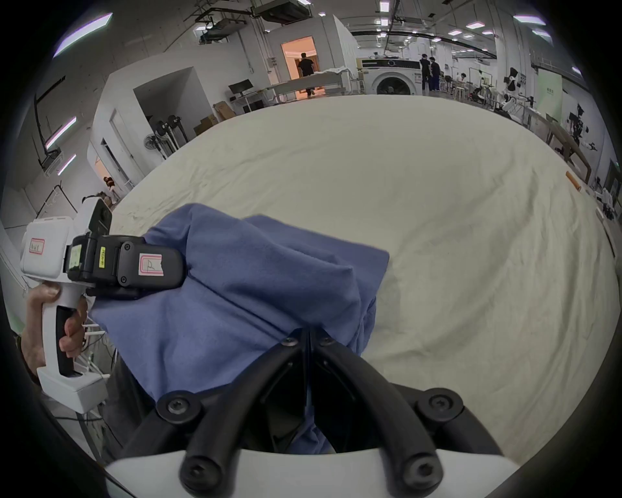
pixel <297, 186> distance from lens (inches):
8.7
depth to pixel <231, 113> (inches):
164.4
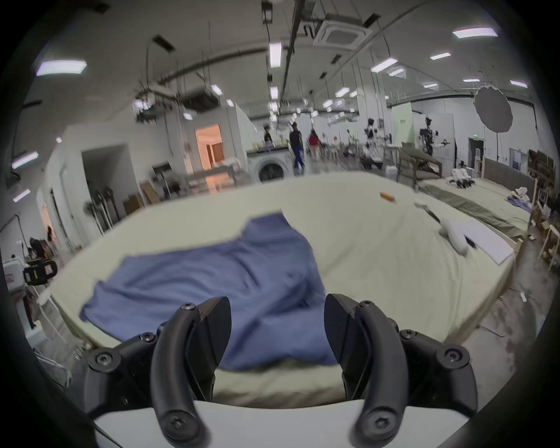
pixel <250, 173> distance from lens (inches):
87.0
depth to pixel <231, 167> (inches):
81.0
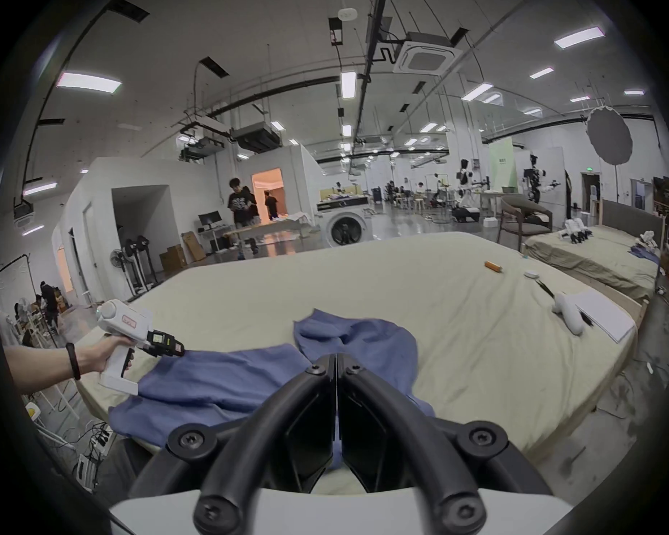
pixel <316, 118> distance from lens (inches):
298.3
depth to pixel <212, 190> (inches):
237.1
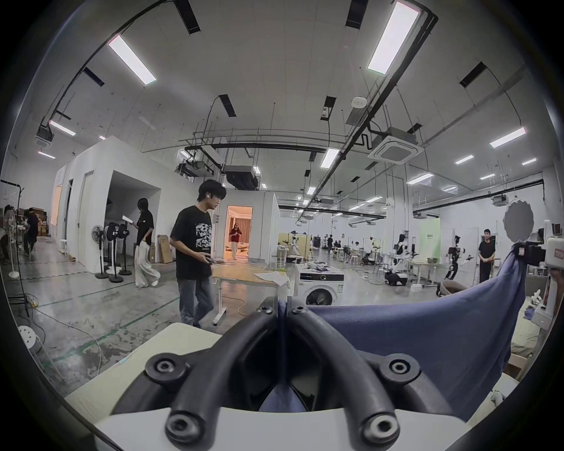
pixel <356, 117> distance from lens (inches):
174.2
depth to pixel <156, 283> (inches):
103.5
